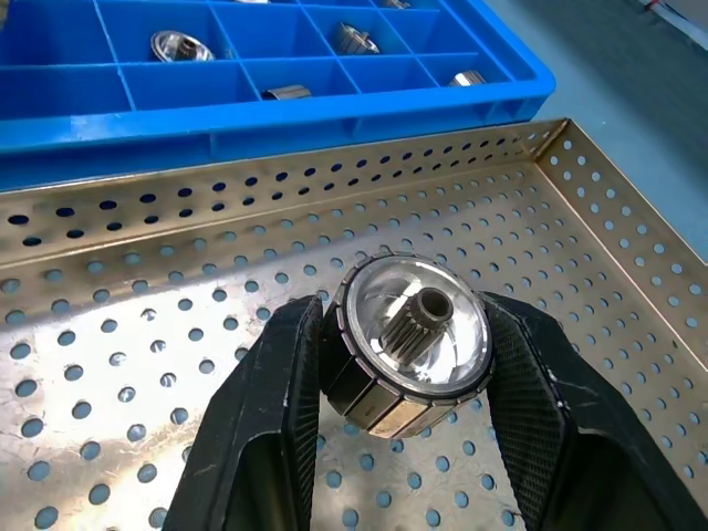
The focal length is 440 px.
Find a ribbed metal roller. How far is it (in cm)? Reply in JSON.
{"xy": [406, 349], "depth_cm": 8.2}
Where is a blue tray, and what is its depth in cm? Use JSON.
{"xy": [92, 105], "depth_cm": 19.8}
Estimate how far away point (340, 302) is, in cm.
8.6
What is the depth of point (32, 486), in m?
0.142
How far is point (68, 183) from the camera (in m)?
0.158
